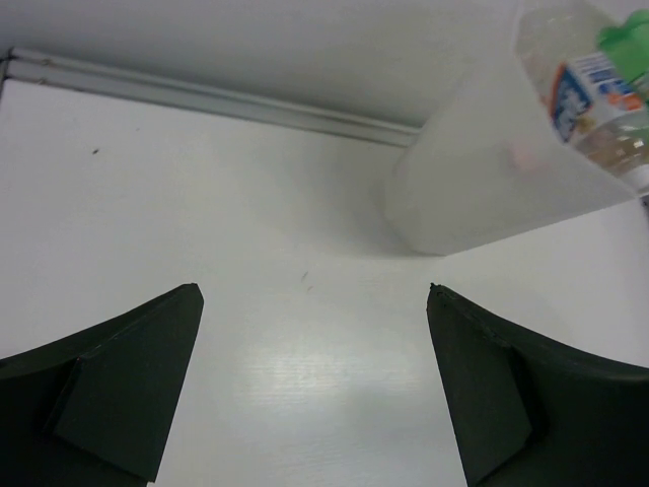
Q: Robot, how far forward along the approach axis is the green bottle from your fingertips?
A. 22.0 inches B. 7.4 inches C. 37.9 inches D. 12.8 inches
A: D
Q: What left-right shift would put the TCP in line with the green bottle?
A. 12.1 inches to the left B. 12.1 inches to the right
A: B
